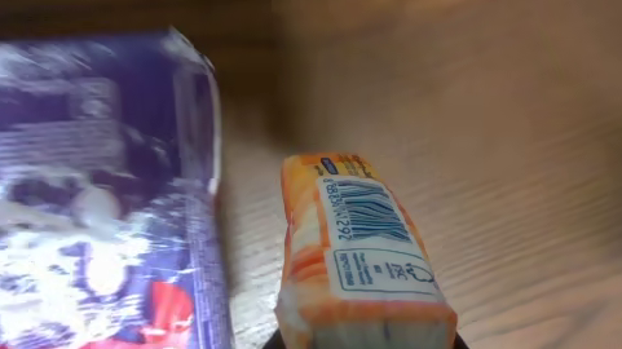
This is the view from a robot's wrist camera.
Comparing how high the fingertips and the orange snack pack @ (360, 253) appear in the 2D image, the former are lower.
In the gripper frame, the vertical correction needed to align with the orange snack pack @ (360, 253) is 23 mm up.
